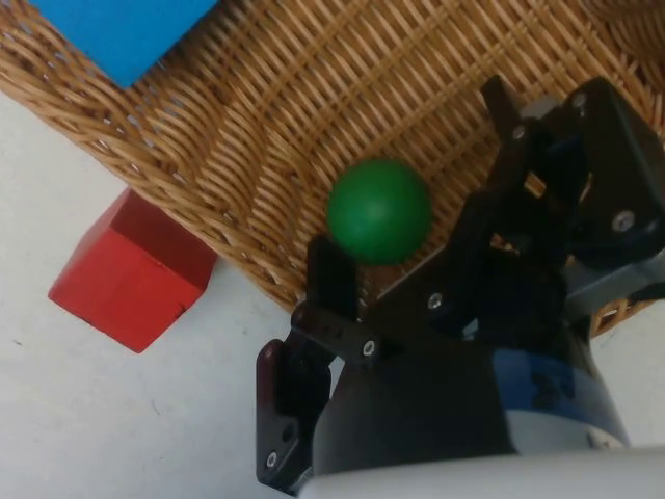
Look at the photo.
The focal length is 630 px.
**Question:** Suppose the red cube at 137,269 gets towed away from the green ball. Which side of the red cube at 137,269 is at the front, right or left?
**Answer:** left

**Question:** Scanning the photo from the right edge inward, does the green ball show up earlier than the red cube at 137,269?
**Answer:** yes

